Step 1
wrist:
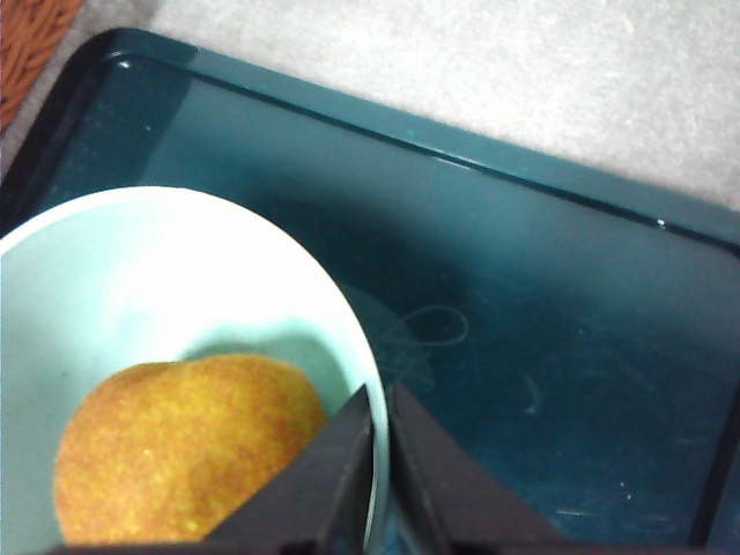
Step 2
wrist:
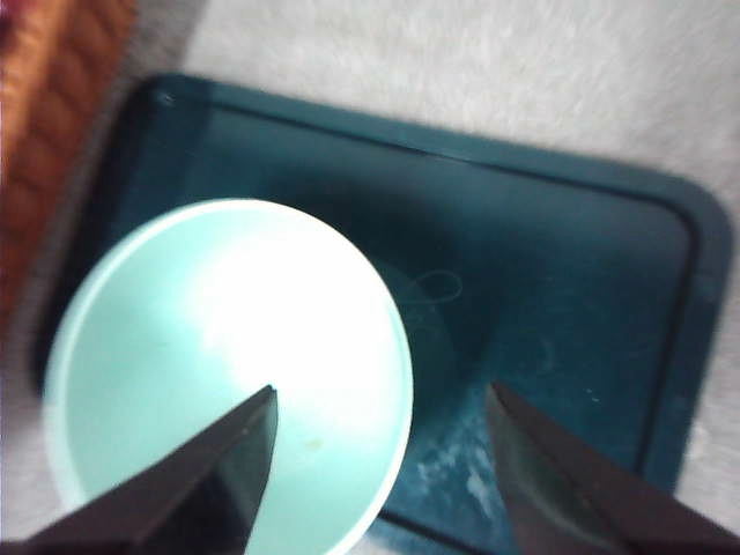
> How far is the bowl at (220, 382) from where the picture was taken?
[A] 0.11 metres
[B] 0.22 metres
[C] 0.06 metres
B
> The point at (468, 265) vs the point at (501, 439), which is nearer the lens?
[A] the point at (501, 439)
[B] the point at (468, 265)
A
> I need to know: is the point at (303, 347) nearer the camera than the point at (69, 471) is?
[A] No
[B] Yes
A
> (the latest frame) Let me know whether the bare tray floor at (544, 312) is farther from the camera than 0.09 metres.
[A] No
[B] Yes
B
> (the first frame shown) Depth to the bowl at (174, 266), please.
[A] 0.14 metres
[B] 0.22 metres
A
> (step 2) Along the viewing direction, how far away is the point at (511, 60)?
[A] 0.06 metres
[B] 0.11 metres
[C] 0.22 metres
C
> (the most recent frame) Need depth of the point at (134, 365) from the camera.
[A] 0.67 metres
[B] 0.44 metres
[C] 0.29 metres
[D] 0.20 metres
D
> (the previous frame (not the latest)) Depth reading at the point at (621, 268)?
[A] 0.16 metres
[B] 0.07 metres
A
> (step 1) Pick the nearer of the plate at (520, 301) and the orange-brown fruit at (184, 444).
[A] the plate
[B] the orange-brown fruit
B
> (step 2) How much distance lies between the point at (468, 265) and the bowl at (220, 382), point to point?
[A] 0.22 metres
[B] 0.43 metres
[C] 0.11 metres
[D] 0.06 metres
C
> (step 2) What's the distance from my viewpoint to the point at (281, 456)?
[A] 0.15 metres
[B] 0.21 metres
B
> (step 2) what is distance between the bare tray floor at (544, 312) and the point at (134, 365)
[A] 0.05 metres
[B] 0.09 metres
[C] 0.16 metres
C
